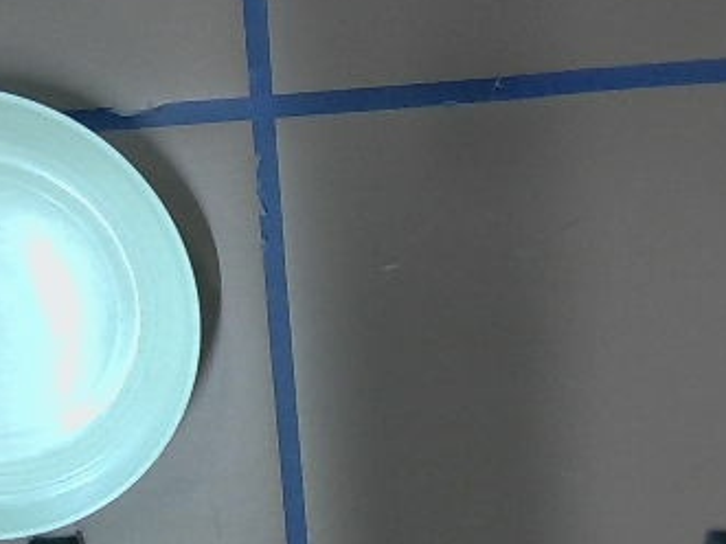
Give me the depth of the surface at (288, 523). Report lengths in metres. About 0.47 m.
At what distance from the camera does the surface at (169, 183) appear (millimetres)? About 440 mm.
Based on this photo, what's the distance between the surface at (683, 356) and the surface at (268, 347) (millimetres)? About 186 mm.
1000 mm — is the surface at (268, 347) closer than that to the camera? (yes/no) Yes.
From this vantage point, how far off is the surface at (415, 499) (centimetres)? About 47 cm.
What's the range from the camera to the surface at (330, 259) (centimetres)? About 45 cm.
